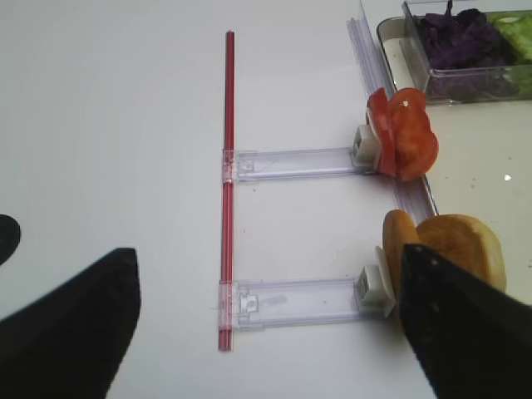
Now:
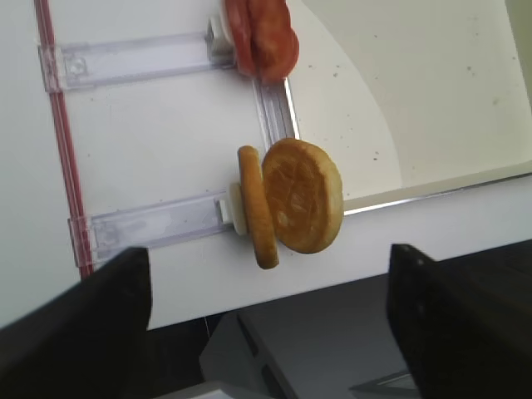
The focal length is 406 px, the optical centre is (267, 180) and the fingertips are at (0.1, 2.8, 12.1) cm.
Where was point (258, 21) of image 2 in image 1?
[399, 130]
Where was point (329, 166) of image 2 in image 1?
[483, 227]
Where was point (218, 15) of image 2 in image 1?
[367, 123]
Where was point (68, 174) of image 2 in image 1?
[226, 244]
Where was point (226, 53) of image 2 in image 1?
[368, 160]
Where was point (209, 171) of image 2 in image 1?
[349, 258]
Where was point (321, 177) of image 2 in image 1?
[475, 237]
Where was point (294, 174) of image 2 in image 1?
[443, 244]
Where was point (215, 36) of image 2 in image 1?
[363, 140]
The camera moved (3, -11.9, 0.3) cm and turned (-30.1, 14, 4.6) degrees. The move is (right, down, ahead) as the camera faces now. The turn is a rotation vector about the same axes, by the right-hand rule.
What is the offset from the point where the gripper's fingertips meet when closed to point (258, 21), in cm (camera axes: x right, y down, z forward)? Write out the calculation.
In image 1: (399, 130)
Lens distortion: small
With the camera's turn undone = (399, 130) rotated by (30.1, -14, -4.6) degrees = (297, -127)
Shift in y = -127 - 21 = -148 px
Pixels from centre = -127 - 180 = -307 px
Depth = (focal length × move down - pixels from centre × move ahead) / shift = (406 × (-11.9) - (-307) × 0.3) / (-148) = (-4831.4 - (-92.1)) / (-148) = -4739.3 / (-148) = 32.0 cm
Right of the camera ≈ -0.6 cm
Down from the camera ≈ -12.4 cm
Offset = (right, down, depth) - fingertips = (-0.6, -12.4, 32.0) - (0.1, 2.8, 12.1) = (-0.7, -15.2, 19.9) cm
Between the fingers? no
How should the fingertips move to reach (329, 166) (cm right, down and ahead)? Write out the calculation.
In image 1: (483, 227)
Lens distortion: small
With the camera's turn undone = (483, 227) rotated by (30.1, -14, -4.6) degrees = (374, -5)
Shift in y = -5 - 166 = -171 px
Pixels from centre = -5 - 180 = -185 px
Depth = (focal length × move down - pixels from centre × move ahead) / shift = (406 × (-11.9) - (-185) × 0.3) / (-171) = (-4831.4 - (-55.5)) / (-171) = -4775.9 / (-171) = 27.9 cm
Right of the camera = (x - centre x) × depth / focal length = (329 - 267) × 27.9 / 406 = 4.3 cm
Down from the camera = (y - centre y) × depth / focal length = (166 - 180) × 27.9 / 406 = -1.0 cm
Offset = (right, down, depth) - fingertips = (4.3, -1.0, 27.9) - (0.1, 2.8, 12.1) = (4.2, -3.8, 15.8) cm
Between the fingers? no
